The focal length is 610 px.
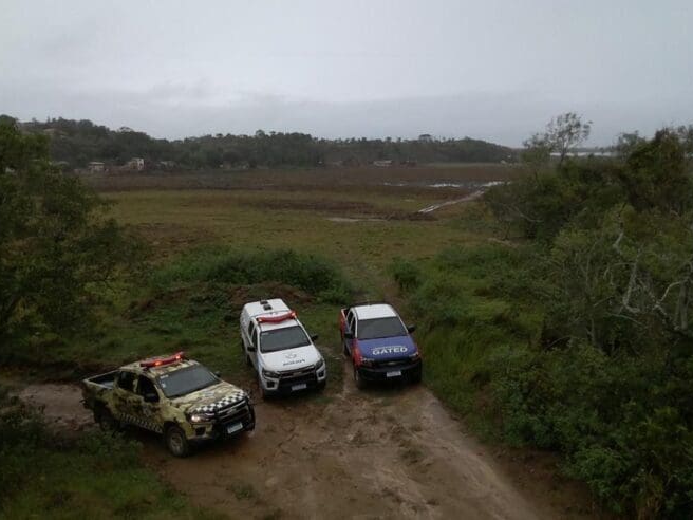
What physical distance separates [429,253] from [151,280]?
1478 cm

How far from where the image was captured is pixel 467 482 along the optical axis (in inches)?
406

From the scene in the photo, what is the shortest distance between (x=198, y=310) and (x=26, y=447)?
10260 mm

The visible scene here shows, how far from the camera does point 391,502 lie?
9.73 m

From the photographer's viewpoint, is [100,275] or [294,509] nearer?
[294,509]

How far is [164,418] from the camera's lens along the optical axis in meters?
11.7

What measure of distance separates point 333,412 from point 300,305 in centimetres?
909

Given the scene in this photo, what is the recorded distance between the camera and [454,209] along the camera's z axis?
58.4m

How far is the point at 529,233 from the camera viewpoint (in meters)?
28.6

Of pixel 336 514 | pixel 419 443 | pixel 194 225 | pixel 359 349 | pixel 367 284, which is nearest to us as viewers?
pixel 336 514

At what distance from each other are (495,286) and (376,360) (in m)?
7.18

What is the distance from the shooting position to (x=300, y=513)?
9.59m

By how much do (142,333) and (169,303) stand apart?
246 centimetres

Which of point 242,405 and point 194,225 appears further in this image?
point 194,225

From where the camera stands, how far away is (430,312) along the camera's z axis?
18393mm

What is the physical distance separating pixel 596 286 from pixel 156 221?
139 ft

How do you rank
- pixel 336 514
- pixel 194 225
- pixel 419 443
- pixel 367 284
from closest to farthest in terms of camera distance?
pixel 336 514 → pixel 419 443 → pixel 367 284 → pixel 194 225

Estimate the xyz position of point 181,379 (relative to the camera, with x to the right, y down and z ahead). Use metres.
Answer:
(-3.36, 2.43, 12.36)

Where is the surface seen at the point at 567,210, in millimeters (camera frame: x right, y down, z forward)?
(9540, -2117, 26259)

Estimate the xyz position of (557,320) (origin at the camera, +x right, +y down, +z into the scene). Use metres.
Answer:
(4.39, 1.27, 12.70)

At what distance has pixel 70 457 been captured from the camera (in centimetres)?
1139

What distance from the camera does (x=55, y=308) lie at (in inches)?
472

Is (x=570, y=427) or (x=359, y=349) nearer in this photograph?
(x=570, y=427)
